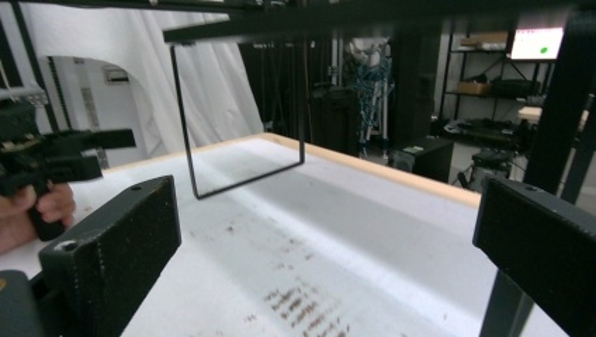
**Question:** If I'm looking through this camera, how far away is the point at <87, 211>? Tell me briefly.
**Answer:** Somewhere near 40 cm.

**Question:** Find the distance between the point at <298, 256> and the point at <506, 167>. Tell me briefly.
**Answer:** Around 147 cm, point to point.

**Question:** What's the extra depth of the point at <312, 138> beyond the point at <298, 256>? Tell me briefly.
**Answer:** By about 178 cm.

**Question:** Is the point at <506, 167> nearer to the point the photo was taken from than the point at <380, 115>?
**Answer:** yes

